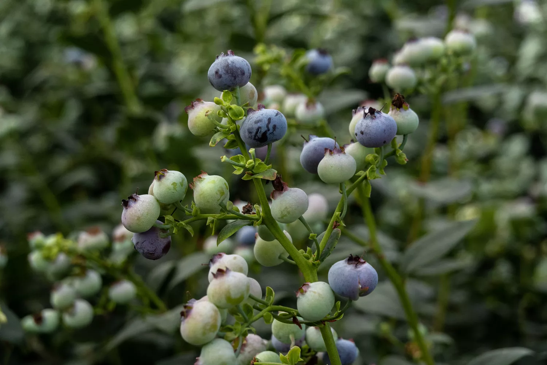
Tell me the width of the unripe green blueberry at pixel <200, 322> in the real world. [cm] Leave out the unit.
1.2
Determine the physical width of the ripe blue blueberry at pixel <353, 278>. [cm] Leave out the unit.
1.5
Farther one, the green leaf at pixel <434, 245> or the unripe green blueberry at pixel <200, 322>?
green leaf
